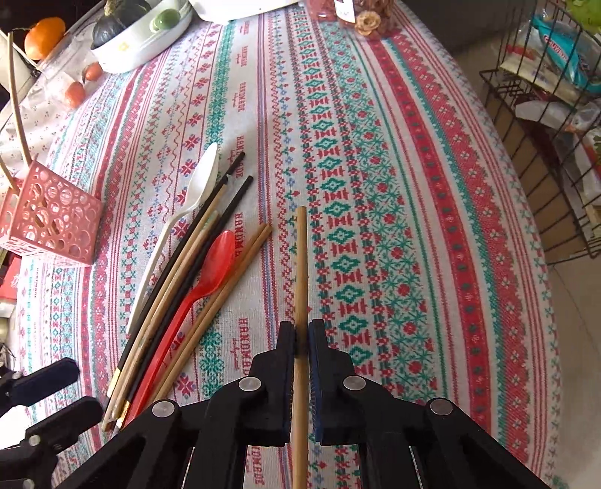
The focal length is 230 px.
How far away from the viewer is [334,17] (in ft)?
0.751

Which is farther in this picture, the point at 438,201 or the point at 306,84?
the point at 306,84

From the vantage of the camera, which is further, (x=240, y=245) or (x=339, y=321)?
(x=240, y=245)

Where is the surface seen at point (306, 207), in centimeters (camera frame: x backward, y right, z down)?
(-18.1, 0.3, -3.0)

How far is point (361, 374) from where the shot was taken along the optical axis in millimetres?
144

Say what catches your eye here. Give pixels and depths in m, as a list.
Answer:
- single wooden chopstick (300, 263): 0.145 m

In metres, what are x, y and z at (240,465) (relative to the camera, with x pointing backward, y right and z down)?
(-0.052, -0.015, 0.052)

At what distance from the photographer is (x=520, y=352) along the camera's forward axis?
0.121 meters

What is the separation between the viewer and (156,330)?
0.175 meters

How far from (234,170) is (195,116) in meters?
0.092

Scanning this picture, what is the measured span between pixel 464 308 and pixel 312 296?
0.299 ft

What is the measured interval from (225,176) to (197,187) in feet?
0.076

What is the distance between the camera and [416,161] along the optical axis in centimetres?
17.0

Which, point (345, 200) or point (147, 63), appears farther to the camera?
point (147, 63)

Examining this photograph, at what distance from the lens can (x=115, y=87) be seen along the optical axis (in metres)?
0.298

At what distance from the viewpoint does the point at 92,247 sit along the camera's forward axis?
0.216 metres

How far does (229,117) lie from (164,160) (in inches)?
2.87

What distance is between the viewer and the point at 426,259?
5.97 inches
